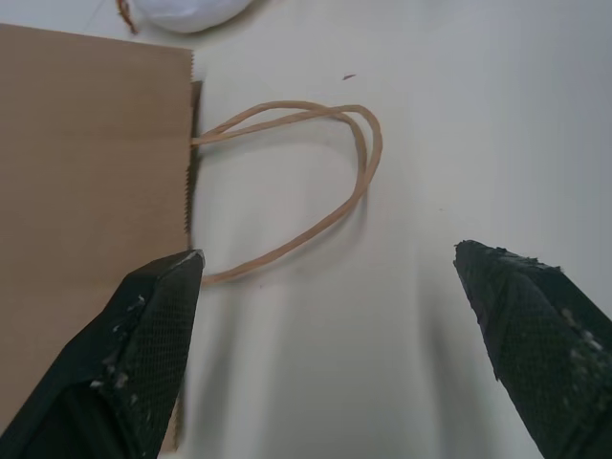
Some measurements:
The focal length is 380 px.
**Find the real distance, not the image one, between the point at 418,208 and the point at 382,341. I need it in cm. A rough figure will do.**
6

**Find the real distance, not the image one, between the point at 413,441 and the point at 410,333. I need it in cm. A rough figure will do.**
3

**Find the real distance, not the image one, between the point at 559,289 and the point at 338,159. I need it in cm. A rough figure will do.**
12

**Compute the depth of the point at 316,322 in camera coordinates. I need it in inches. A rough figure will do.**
6

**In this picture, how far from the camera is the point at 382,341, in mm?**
134

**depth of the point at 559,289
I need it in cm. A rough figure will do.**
7

